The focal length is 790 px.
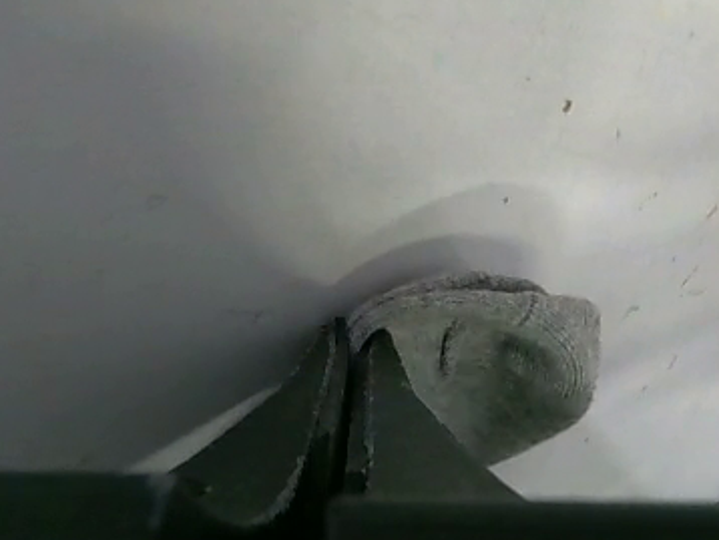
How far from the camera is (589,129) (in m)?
0.17

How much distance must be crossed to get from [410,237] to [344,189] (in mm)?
23

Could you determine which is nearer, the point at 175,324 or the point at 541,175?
the point at 175,324

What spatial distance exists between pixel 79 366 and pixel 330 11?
0.06 m

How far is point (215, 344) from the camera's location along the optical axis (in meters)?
0.14

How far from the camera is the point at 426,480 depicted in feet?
0.26

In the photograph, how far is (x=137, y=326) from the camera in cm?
12.2

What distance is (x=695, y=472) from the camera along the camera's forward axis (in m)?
0.43

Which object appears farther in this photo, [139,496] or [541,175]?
[541,175]

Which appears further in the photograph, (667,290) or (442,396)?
(667,290)

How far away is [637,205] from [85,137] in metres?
0.15

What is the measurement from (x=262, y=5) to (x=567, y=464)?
0.23m

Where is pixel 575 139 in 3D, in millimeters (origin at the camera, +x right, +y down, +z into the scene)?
(47, -28, 168)

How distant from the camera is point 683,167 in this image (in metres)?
0.21

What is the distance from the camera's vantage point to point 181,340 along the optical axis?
0.13m

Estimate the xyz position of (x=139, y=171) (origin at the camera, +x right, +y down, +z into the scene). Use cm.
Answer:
(-2.9, -1.3, 10.7)

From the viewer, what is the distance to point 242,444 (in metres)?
0.09

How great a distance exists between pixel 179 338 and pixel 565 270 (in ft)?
0.35

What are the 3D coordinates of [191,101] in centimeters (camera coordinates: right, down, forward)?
(-2.2, -2.3, 10.5)

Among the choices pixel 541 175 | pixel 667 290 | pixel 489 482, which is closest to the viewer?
pixel 489 482

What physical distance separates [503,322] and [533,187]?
0.098 feet

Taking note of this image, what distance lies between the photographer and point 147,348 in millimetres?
126

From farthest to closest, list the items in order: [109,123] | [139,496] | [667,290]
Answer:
[667,290] > [109,123] > [139,496]
